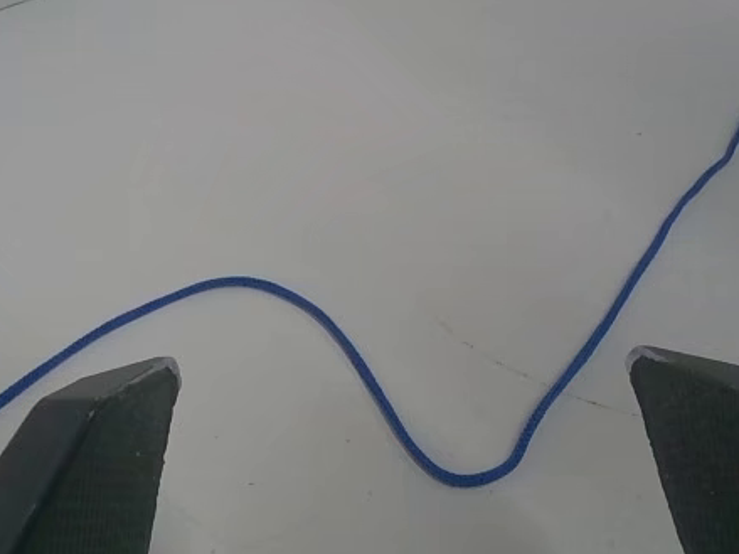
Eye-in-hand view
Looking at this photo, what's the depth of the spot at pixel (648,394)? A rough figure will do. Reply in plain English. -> The depth is 10 centimeters.
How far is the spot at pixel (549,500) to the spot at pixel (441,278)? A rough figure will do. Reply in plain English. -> Close to 7 centimeters.
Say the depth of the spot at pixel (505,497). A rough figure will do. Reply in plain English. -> 14 centimeters or so.
